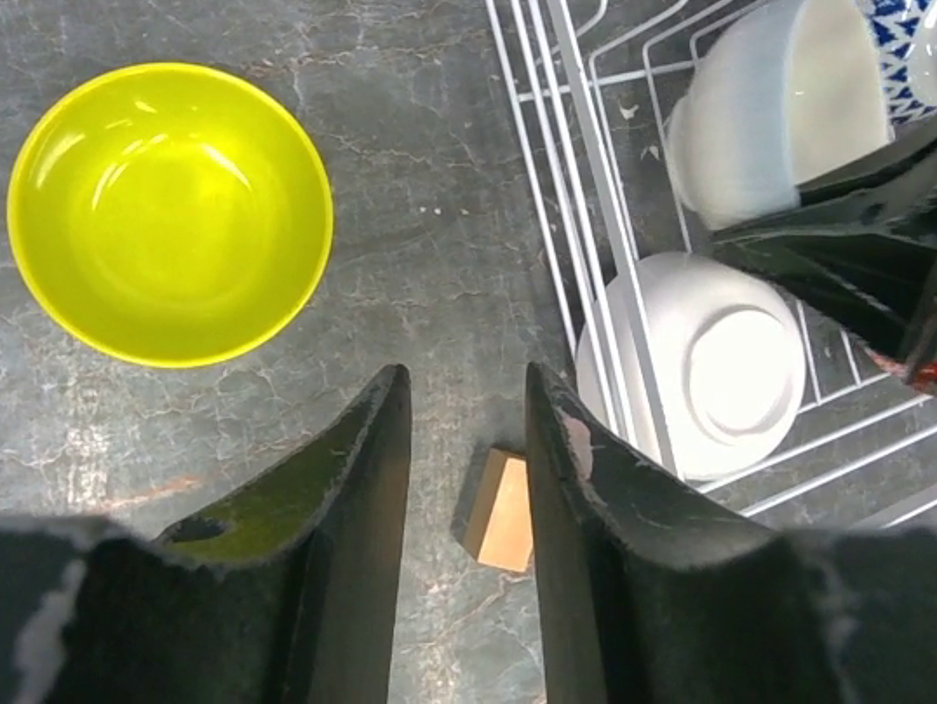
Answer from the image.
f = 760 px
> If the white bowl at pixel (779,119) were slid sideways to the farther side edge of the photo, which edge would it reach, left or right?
left
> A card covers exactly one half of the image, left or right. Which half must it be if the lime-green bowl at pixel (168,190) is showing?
right
